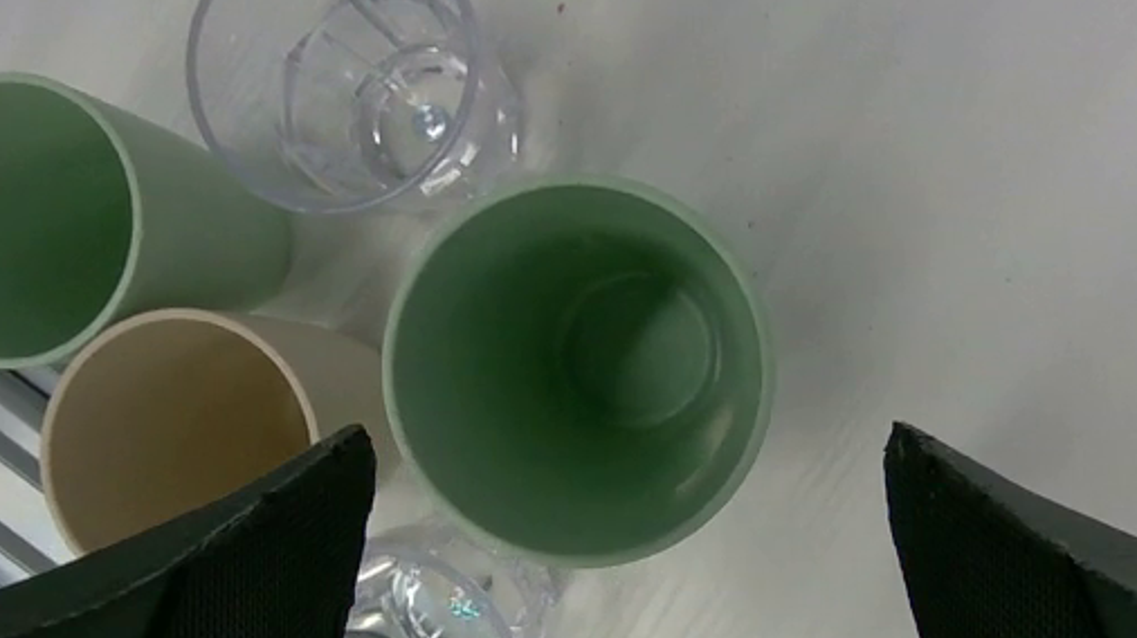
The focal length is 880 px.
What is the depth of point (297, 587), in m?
0.115
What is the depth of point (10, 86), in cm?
23.0
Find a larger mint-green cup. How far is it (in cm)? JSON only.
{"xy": [578, 344], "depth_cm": 31.7}
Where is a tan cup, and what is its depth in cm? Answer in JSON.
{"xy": [183, 405], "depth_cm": 27.2}
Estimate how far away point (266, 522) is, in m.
0.106
